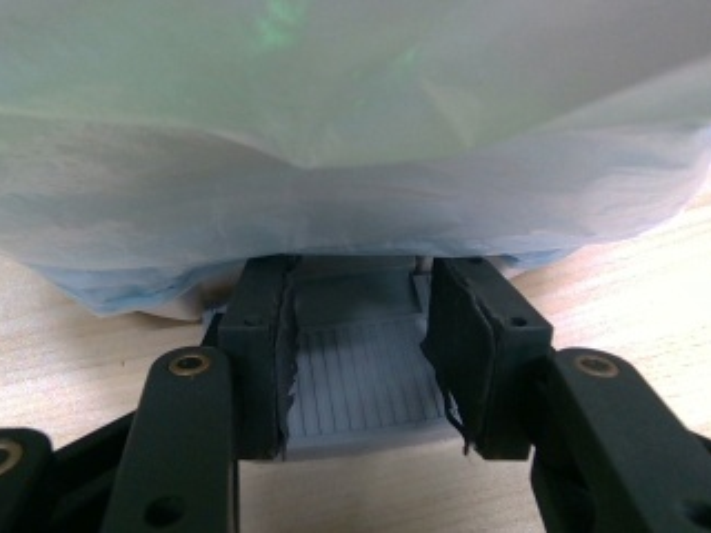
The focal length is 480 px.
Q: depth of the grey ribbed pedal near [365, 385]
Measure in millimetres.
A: Around 98 millimetres.
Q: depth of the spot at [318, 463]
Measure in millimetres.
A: Around 94 millimetres.
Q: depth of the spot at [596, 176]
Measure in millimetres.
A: Around 84 millimetres.
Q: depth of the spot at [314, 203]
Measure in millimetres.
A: Around 81 millimetres.
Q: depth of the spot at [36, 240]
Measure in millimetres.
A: Around 73 millimetres.
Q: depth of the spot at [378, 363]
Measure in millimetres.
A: Around 101 millimetres.
